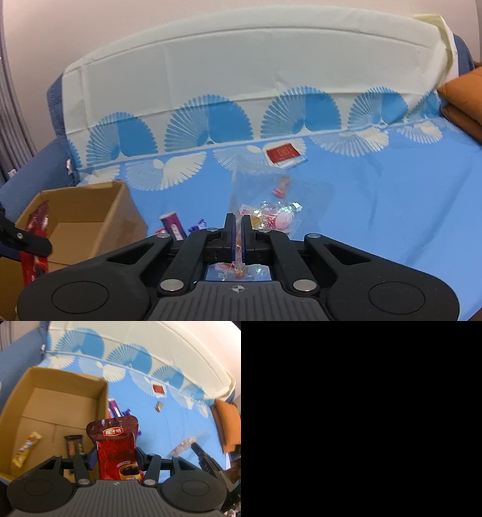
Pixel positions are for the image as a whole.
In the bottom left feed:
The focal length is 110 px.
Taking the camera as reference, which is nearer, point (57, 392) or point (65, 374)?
point (65, 374)

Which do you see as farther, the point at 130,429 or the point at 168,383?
the point at 168,383

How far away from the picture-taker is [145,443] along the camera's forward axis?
439mm

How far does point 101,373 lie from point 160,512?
0.595 meters

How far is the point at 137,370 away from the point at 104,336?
290 mm

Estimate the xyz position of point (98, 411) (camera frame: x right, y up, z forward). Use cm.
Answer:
(-6.2, 3.3, 37.0)

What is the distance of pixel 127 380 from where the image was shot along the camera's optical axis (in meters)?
0.585

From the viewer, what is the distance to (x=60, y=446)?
0.976ft

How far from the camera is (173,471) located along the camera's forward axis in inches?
2.77

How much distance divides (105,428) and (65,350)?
57.7 centimetres

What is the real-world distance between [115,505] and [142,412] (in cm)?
49.5

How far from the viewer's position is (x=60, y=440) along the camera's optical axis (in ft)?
1.004

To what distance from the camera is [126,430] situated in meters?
0.139

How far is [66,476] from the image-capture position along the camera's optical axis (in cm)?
25.0

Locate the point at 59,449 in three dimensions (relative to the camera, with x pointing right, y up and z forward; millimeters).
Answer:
(-170, -83, 292)

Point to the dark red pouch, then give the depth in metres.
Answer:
(116, 447), 0.134 metres

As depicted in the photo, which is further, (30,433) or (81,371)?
(81,371)

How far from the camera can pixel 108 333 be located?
0.442 meters
